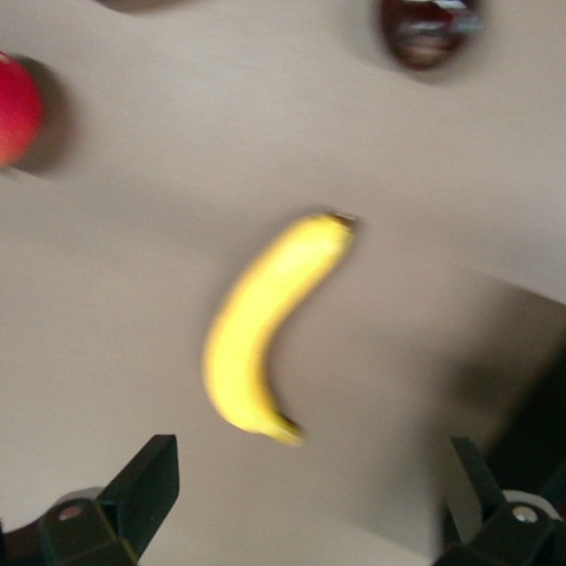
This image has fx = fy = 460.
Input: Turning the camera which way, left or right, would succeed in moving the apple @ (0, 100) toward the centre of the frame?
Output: Left.
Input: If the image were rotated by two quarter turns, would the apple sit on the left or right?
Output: Right.
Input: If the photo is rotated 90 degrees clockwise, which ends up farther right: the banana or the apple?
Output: The apple.
